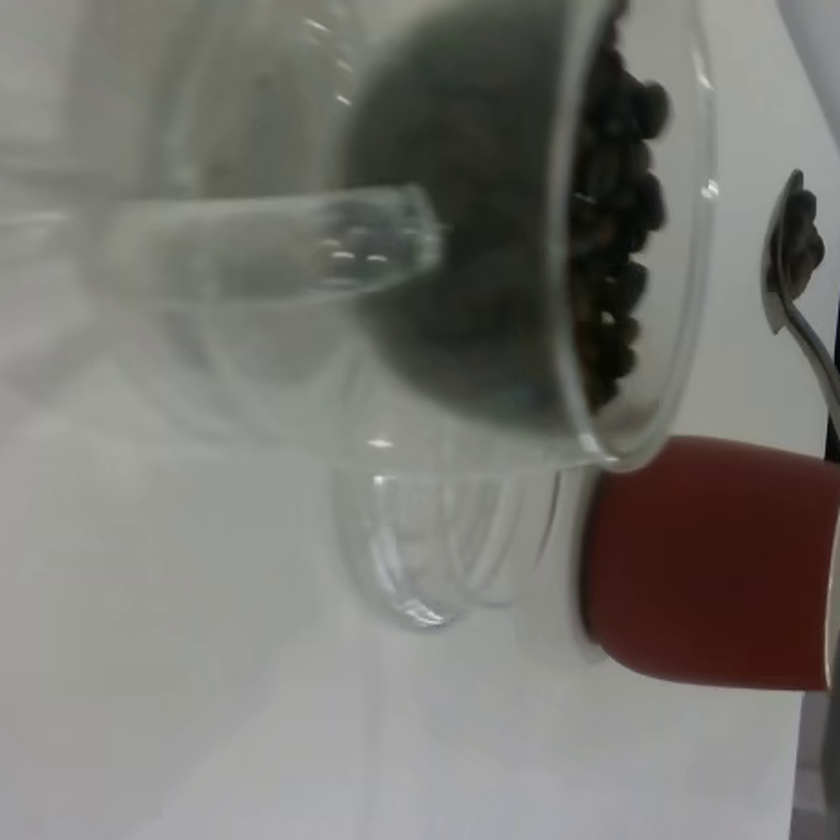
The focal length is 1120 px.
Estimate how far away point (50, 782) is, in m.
0.198
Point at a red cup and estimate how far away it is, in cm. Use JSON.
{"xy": [722, 574], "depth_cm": 37.8}
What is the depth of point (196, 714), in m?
0.231
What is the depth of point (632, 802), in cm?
51.2
